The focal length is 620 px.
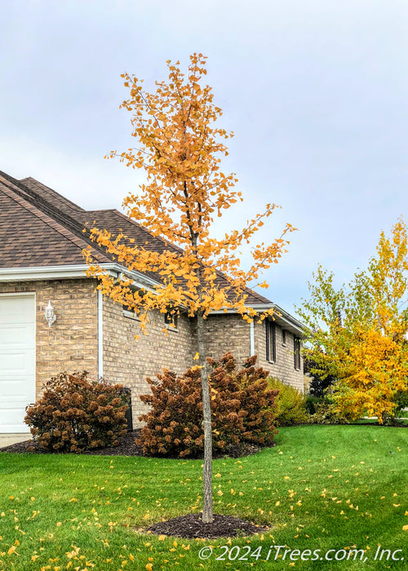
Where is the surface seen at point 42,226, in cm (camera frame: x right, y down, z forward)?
(-359, -132, 1380)

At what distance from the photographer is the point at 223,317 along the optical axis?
17.8 metres

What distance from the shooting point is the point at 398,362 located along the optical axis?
16.0 m

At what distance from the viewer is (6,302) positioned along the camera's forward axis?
12.7m

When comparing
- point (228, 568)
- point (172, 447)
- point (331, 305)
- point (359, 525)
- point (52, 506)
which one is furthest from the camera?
point (331, 305)

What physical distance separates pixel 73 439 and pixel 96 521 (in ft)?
15.2

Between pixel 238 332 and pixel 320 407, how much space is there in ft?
10.2

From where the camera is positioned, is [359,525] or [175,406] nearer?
[359,525]

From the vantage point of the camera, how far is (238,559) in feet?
16.4

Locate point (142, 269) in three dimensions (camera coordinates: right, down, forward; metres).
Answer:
(-0.62, -0.16, 6.25)

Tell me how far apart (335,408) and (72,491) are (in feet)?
34.6

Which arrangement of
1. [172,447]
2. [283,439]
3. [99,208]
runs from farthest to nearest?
[99,208], [283,439], [172,447]

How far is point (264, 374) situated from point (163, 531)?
7.27 meters

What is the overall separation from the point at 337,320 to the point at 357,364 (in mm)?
1913

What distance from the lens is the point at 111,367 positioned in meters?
12.7

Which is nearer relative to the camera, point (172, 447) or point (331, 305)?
point (172, 447)

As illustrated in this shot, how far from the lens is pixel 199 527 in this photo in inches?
232

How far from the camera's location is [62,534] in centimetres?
572

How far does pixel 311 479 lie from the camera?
27.6ft

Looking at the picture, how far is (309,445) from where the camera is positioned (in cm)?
1222

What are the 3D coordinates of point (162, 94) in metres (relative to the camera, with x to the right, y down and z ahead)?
(-0.42, -1.94, 6.28)

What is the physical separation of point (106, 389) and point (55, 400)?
935 millimetres
